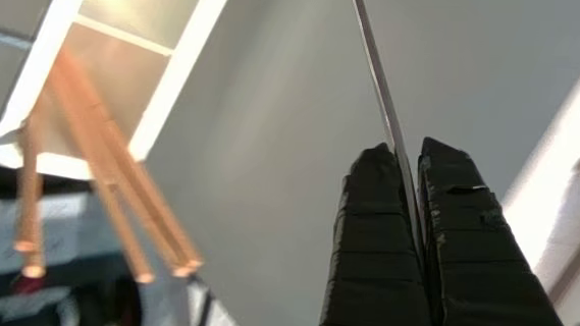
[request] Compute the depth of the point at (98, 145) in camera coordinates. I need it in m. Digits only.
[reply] 0.364
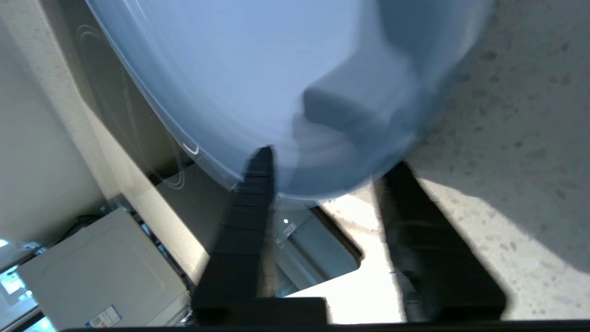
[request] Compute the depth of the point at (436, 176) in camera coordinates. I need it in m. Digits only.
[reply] 0.122
